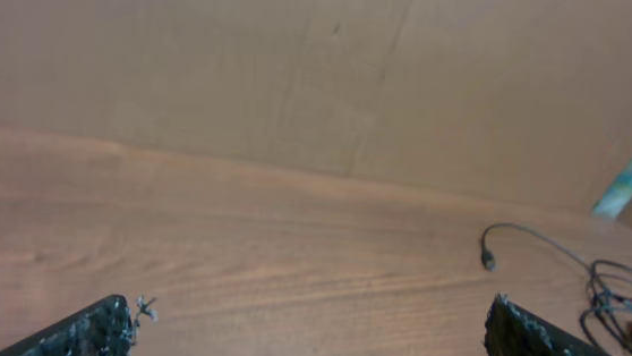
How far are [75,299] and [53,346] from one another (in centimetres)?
27.5

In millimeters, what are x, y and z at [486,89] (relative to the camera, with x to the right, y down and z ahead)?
(306, -160, 665)

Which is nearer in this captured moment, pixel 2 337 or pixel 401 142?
pixel 2 337

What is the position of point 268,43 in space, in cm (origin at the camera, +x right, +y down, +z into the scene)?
(-6.8, -19.2, 53.2)

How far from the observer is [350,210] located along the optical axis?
55.9cm

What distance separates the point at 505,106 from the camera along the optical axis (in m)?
0.693

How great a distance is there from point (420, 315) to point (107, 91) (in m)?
0.492

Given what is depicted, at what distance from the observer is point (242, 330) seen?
310mm

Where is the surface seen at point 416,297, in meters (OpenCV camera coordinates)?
(0.114, 0.136, 0.416)

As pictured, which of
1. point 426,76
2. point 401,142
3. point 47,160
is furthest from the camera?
point 401,142

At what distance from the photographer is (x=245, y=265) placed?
0.381m

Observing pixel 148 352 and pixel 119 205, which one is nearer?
pixel 148 352

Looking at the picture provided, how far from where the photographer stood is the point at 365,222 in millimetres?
536

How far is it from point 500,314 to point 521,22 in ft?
2.227

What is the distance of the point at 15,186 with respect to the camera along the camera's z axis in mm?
390

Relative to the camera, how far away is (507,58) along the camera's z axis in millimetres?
647

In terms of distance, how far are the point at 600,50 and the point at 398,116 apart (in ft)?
1.367

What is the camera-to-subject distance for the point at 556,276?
21.99 inches

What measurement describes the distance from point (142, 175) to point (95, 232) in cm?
13.1

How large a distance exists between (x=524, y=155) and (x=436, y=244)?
1.209ft

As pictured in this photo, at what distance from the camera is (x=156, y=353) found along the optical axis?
270mm

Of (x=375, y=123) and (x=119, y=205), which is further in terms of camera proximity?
(x=375, y=123)

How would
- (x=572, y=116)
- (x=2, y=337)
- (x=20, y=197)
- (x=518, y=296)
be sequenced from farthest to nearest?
1. (x=572, y=116)
2. (x=518, y=296)
3. (x=20, y=197)
4. (x=2, y=337)
